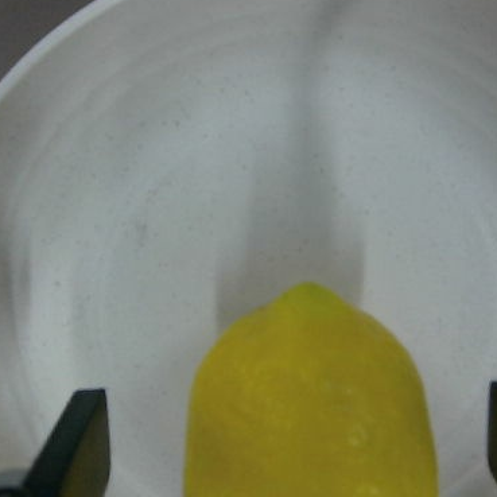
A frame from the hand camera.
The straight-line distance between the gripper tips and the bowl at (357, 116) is 75 millimeters.
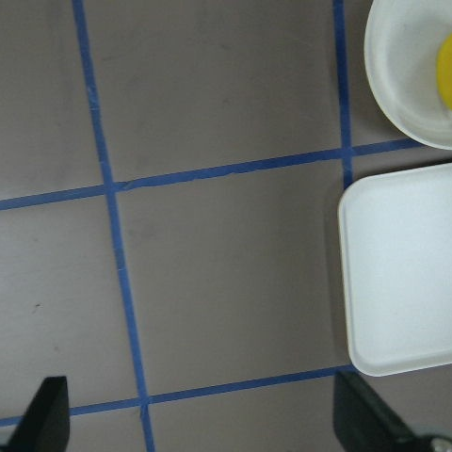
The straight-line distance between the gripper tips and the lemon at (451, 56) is 387 millimeters.
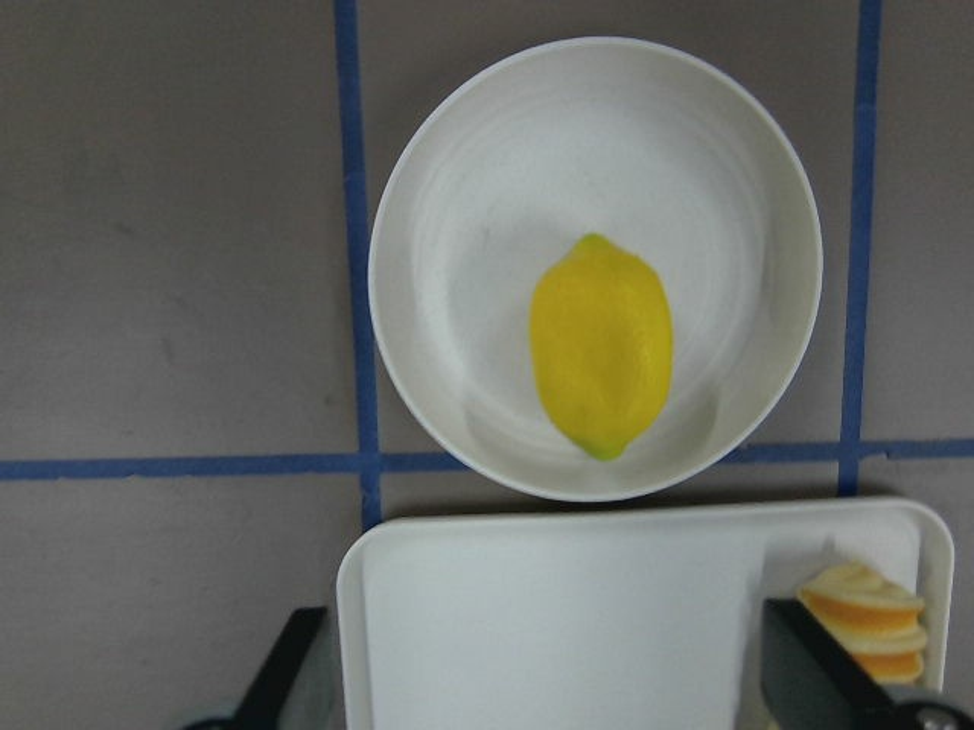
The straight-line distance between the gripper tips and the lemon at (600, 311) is 142 millimeters.
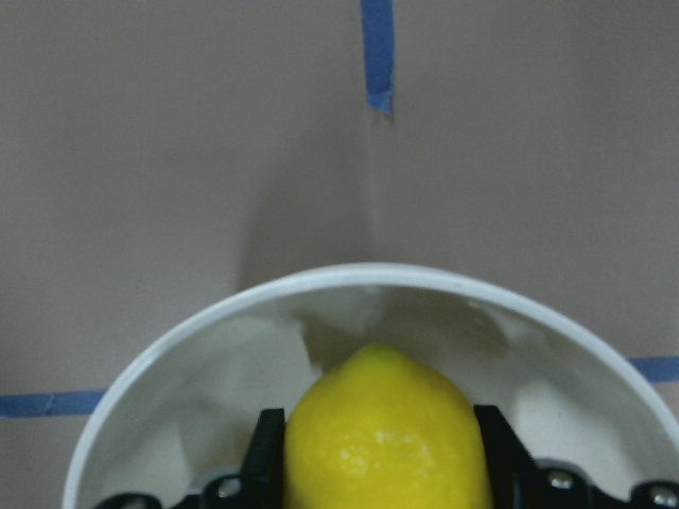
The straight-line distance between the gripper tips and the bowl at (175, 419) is 63 millimeters.
